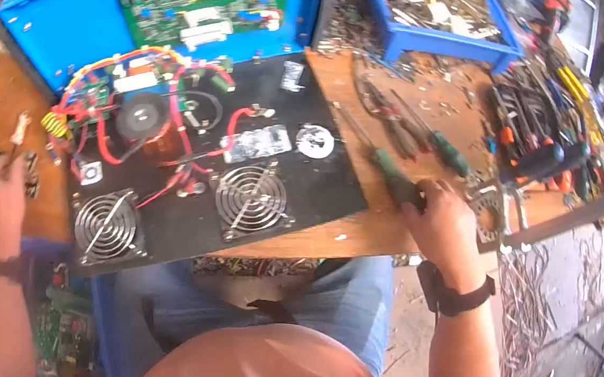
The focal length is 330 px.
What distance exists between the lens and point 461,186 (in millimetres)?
495

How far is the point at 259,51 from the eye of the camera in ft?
1.51

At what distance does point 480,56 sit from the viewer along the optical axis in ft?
1.93

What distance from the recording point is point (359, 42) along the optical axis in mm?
546

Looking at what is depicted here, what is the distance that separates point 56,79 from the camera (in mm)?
350

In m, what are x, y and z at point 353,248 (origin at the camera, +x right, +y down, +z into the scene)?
(0.071, 0.080, 0.436)

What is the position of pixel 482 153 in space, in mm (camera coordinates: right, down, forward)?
(326, -53, 522)

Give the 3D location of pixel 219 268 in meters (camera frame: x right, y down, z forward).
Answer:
(-0.279, 0.284, 1.105)

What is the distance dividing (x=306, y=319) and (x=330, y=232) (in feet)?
0.61

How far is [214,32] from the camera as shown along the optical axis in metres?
0.37

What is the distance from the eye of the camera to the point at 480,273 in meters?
0.35

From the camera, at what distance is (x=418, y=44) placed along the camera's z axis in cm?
53.1

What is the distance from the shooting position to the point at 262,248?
1.351 ft

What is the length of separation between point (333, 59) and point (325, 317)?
0.44 metres

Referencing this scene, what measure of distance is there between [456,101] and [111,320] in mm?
809

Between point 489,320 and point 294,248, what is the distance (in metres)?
0.28

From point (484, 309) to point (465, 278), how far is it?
0.185 ft
